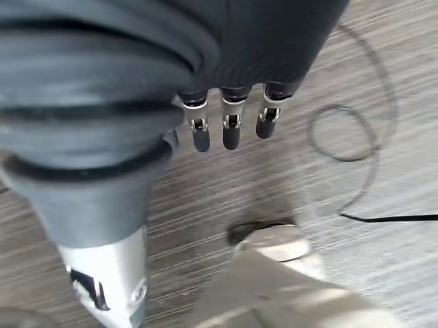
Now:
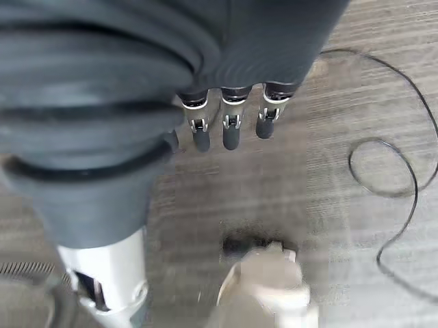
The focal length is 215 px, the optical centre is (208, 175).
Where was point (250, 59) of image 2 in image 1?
on the gripper
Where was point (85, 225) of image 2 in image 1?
on the gripper
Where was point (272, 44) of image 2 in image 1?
on the gripper
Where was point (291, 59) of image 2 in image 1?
on the gripper
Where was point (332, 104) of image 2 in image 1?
hidden
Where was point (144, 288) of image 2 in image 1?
on the gripper
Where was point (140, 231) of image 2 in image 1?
on the gripper
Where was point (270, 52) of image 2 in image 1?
on the gripper
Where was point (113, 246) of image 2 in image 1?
on the gripper
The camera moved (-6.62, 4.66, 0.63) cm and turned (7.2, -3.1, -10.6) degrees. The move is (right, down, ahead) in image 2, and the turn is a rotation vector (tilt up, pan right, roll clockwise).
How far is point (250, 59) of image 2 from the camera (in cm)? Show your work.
In image 1: it moves with the camera, so can't triangulate
Depth by eye ≈ 8.1 cm
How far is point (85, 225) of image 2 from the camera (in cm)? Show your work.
In image 1: it moves with the camera, so can't triangulate
Depth by eye ≈ 6.0 cm
